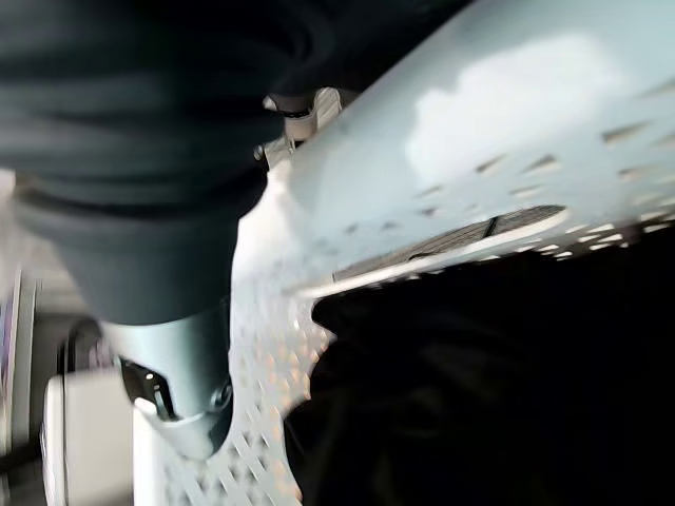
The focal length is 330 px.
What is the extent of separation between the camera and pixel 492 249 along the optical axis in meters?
0.16

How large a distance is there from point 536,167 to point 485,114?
20 millimetres

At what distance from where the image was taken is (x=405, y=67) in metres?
0.07

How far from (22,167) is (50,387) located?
491mm

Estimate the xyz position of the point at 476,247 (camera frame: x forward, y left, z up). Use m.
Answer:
(0.157, -0.074, 0.010)

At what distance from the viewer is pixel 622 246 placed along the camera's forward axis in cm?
15.6

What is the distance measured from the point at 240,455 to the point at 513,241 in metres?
0.17

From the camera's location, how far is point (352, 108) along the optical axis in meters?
0.08

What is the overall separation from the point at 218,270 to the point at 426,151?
0.05 m

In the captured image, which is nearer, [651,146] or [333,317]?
[651,146]

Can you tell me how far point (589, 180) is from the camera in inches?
3.03

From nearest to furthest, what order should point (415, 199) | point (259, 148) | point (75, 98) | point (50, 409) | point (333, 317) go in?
point (75, 98), point (259, 148), point (415, 199), point (333, 317), point (50, 409)

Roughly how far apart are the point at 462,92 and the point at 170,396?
0.284 feet

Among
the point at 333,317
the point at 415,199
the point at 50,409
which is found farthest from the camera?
the point at 50,409

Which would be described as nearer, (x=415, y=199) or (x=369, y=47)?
(x=369, y=47)

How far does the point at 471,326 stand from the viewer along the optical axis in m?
0.20

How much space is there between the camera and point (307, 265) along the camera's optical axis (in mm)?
134

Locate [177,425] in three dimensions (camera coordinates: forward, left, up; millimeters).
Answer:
(80, 34, -37)

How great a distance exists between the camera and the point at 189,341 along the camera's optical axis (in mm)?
68

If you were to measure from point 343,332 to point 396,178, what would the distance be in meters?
0.17

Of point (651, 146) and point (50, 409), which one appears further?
point (50, 409)

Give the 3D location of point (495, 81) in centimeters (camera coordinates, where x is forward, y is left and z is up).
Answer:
(6.0, -3.2, 3.4)

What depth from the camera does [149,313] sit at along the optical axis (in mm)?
60
